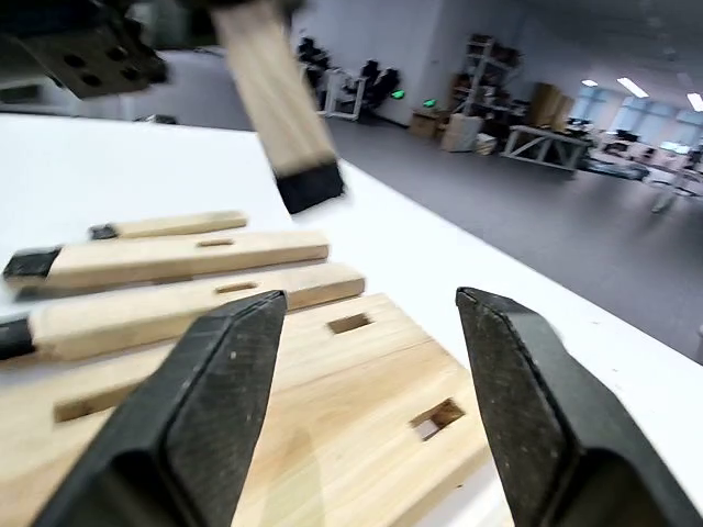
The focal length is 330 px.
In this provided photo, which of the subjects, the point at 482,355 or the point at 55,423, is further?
the point at 55,423

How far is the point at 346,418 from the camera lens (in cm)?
17.5

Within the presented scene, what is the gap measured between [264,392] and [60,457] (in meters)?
0.120

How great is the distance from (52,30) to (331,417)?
0.192m

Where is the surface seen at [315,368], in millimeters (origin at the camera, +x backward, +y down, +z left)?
(-200, 53, 26)

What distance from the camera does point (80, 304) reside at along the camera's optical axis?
210 mm

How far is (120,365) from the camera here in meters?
0.181

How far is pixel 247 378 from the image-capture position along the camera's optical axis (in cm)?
7.5

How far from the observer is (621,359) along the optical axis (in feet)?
1.046

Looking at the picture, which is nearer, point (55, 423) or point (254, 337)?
point (254, 337)

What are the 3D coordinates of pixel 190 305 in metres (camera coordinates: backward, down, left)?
(-0.233, 0.018, 0.118)

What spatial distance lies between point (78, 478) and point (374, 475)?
0.134m

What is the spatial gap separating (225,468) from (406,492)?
11.5 centimetres

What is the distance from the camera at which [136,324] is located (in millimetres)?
211

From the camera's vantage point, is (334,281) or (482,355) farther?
(334,281)

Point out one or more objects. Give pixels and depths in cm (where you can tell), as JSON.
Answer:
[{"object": "lifted leg", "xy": [280, 110]}, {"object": "board", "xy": [331, 440], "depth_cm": 16.4}]

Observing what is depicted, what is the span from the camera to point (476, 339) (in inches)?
3.40

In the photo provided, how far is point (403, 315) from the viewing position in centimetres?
26.4
